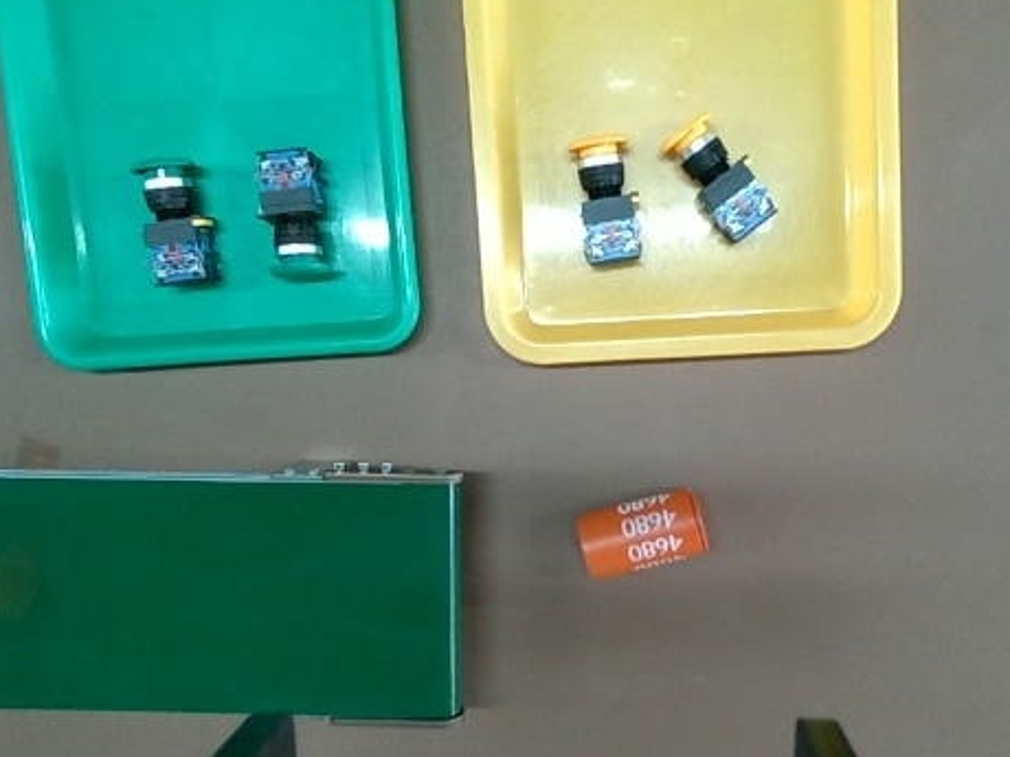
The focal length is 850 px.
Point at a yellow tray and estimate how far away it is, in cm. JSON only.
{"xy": [670, 34], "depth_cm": 54.3}
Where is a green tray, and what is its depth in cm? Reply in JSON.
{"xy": [207, 58], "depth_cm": 55.0}
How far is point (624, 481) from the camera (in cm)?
57.9
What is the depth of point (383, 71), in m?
0.54
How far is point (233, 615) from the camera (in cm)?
52.3
